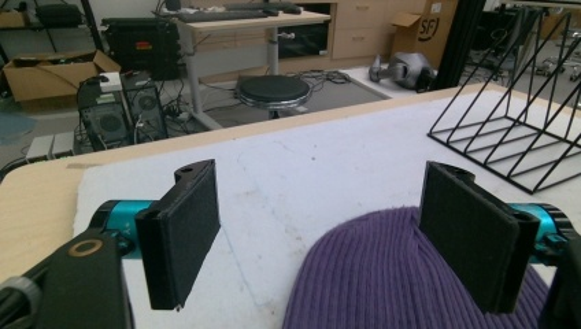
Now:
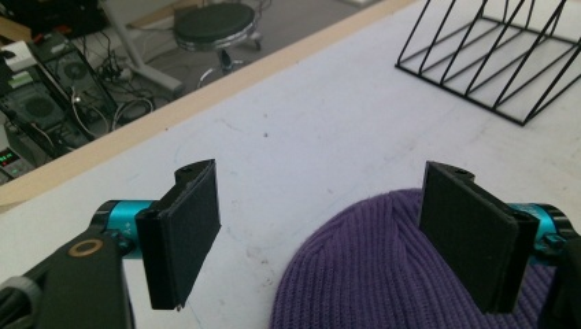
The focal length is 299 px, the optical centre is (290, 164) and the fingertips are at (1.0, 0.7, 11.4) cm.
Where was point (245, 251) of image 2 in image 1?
[284, 228]
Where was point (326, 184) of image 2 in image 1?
[357, 199]
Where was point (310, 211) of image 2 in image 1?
[341, 214]
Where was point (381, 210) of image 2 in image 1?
[402, 215]
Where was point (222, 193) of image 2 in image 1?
[271, 189]
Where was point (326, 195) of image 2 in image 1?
[356, 206]
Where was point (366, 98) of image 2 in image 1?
[400, 150]
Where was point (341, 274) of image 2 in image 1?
[360, 257]
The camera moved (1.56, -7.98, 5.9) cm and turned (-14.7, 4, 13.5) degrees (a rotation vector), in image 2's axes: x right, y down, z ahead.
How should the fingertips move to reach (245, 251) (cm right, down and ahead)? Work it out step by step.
Same point in image 1: (284, 228)
Lens distortion: small
Corrected for the turn = (284, 228) rotated by (14.7, -4, -13.5) degrees = (269, 153)
Parallax in y = 153 − 251 = -98 px
Pixels from centre = 153 − 164 = -11 px
Depth = (focal length × move down − pixels from centre × move ahead) ÷ parallax = (299 × (-7.98) − (-11) × 5.9) ÷ (-98) = (-2386.02 − (-64.9)) ÷ (-98) = -2321.12 ÷ (-98) = 23.7 cm
Right of the camera = (x − centre x) × depth ÷ focal length = (245 − 290) × 23.7 ÷ 299 = -3.6 cm
Down from the camera = (y − centre y) × depth ÷ focal length = (251 − 164) × 23.7 ÷ 299 = 6.9 cm
Offset = (right, down, depth) − fingertips = (-3.6, 6.9, 23.7) − (1.0, 0.7, 11.4) = (-4.6, 6.2, 12.3) cm
If I closed now, would that point be between the fingertips? no
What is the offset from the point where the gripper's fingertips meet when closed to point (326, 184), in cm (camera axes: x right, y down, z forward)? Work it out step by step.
Same point in image 1: (357, 199)
Lens distortion: small
Corrected for the turn = (357, 199) rotated by (14.7, -4, -13.5) degrees = (333, 108)
Parallax in y = 108 − 184 = -76 px
Pixels from centre = 108 − 164 = -56 px
Depth = (focal length × move down − pixels from centre × move ahead) ÷ parallax = (299 × (-7.98) − (-56) × 5.9) ÷ (-76) = (-2386.02 − (-330.4)) ÷ (-76) = -2055.62 ÷ (-76) = 27.0 cm
Right of the camera = (x − centre x) × depth ÷ focal length = (326 − 290) × 27.0 ÷ 299 = 3.3 cm
Down from the camera = (y − centre y) × depth ÷ focal length = (184 − 164) × 27.0 ÷ 299 = 1.8 cm
Offset = (right, down, depth) − fingertips = (3.3, 1.8, 27.0) − (1.0, 0.7, 11.4) = (2.3, 1.1, 15.6) cm
If I closed now, would that point be between the fingertips? no
